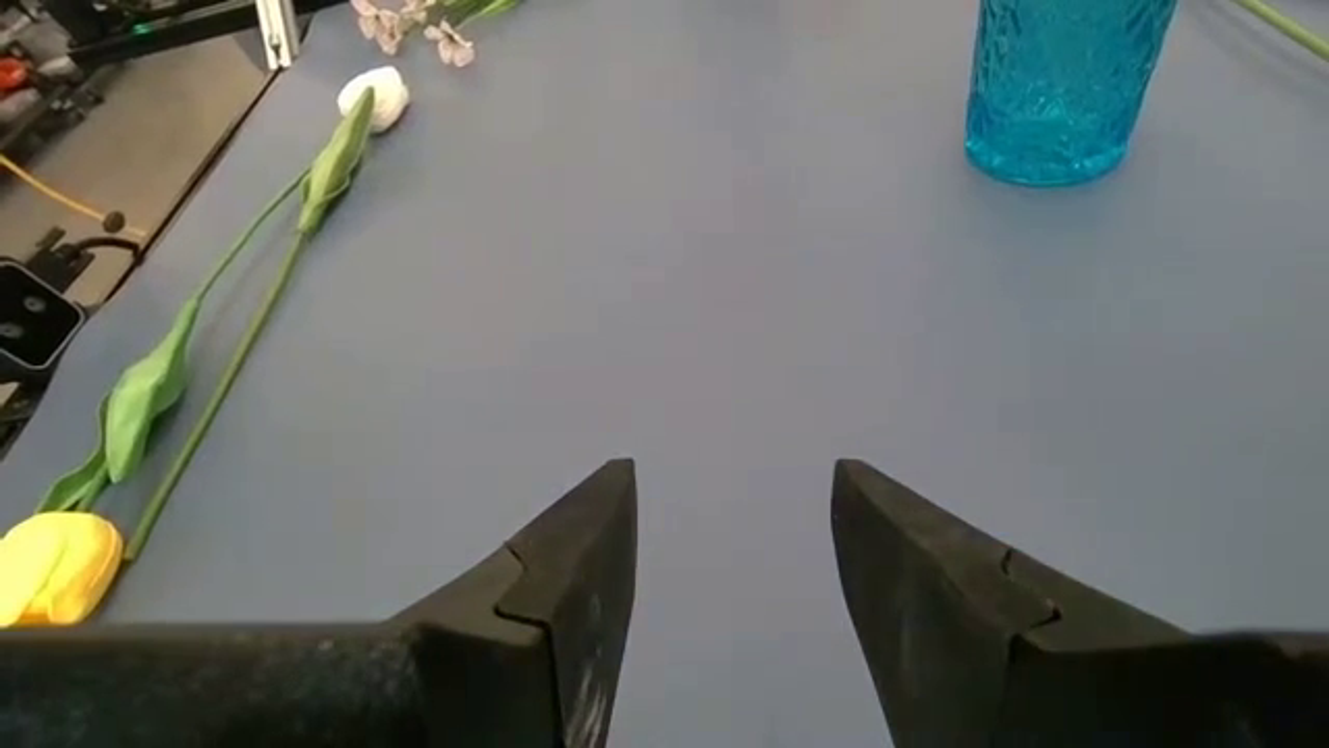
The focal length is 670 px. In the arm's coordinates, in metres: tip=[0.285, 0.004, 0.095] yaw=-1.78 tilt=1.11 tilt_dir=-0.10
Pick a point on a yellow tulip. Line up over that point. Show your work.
Yellow tulip: at (63, 547)
Spot straight below the gripper: (793, 684)
Error right in the picture ~ -0.247 m
Error up in the picture ~ 0.053 m
Picture right, in the arm's axes = (cos(yaw), sin(yaw)) = (cos(-1.78), sin(-1.78)) = (-0.208, -0.978)
Picture up, in the arm's axes = (-sin(yaw), cos(yaw)) = (0.978, -0.208)
Move = error right * picture right + error up * picture up = -0.247 * (-0.208, -0.978) + 0.053 * (0.978, -0.208) = (0.103, 0.231) m
Target = tip + move = (0.285, 0.004) + (0.103, 0.231) = (0.388, 0.235) m
Distance to move = sqrt(0.103**2 + 0.231**2) = 0.253 m
Lined up before moving (within 0.02 m)? 0.253 >= 0.02, so no
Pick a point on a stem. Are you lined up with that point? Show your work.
Stem: at (302, 237)
Spot straight below the gripper: (793, 684)
Error right in the picture ~ -0.240 m
Error up in the picture ~ 0.246 m
Picture right, in the arm's axes = (cos(yaw), sin(yaw)) = (cos(-1.78), sin(-1.78)) = (-0.208, -0.978)
Picture up, in the arm's axes = (-sin(yaw), cos(yaw)) = (0.978, -0.208)
Move = error right * picture right + error up * picture up = -0.240 * (-0.208, -0.978) + 0.246 * (0.978, -0.208) = (0.291, 0.184) m
Target = tip + move = (0.285, 0.004) + (0.291, 0.184) = (0.576, 0.188) m
Distance to move = sqrt(0.291**2 + 0.184**2) = 0.344 m
Lined up (within 0.02 m)? 0.344 >= 0.02, so no
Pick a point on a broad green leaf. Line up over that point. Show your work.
Broad green leaf: at (329, 177)
Spot straight below the gripper: (793, 684)
Error right in the picture ~ -0.228 m
Error up in the picture ~ 0.282 m
Picture right, in the arm's axes = (cos(yaw), sin(yaw)) = (cos(-1.78), sin(-1.78)) = (-0.208, -0.978)
Picture up, in the arm's axes = (-sin(yaw), cos(yaw)) = (0.978, -0.208)
Move = error right * picture right + error up * picture up = -0.228 * (-0.208, -0.978) + 0.282 * (0.978, -0.208) = (0.323, 0.164) m
Target = tip + move = (0.285, 0.004) + (0.323, 0.164) = (0.608, 0.168) m
Distance to move = sqrt(0.323**2 + 0.164**2) = 0.362 m
Lined up before moving (within 0.02 m)? 0.362 >= 0.02, so no
